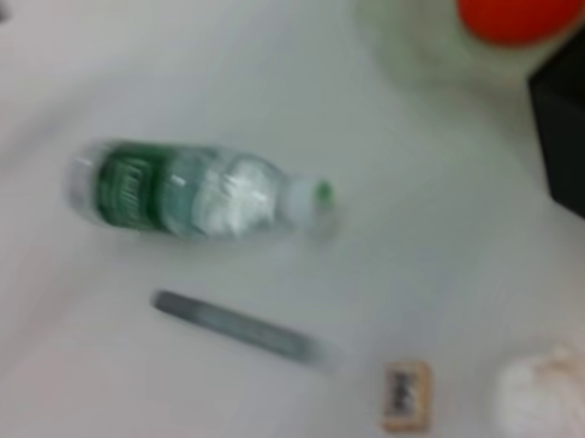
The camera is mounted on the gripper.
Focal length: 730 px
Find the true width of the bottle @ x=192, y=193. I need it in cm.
5.7 cm

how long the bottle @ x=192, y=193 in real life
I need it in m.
0.172 m

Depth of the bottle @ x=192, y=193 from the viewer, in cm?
43.2 cm

